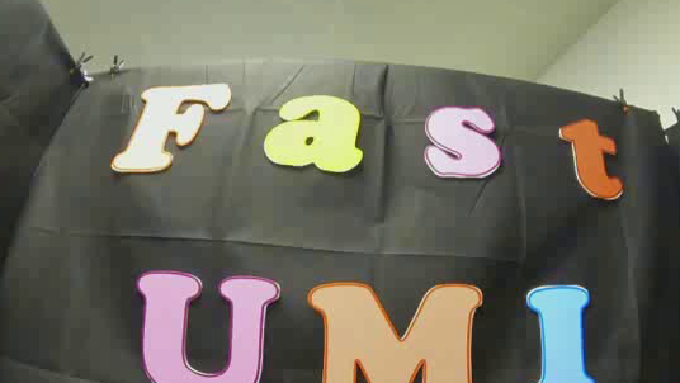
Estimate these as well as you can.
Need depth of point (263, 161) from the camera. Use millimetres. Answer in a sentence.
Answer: From where the picture was taken, point (263, 161) is about 886 mm away.
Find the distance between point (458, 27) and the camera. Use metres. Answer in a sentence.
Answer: From the lens, point (458, 27) is about 2.156 m away.
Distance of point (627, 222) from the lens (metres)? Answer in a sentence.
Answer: The range from the camera to point (627, 222) is 0.765 m.
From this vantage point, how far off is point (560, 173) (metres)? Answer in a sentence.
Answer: Point (560, 173) lies at roughly 0.864 m from the camera.
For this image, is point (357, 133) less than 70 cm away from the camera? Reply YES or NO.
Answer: NO
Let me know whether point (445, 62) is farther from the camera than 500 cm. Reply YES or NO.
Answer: NO
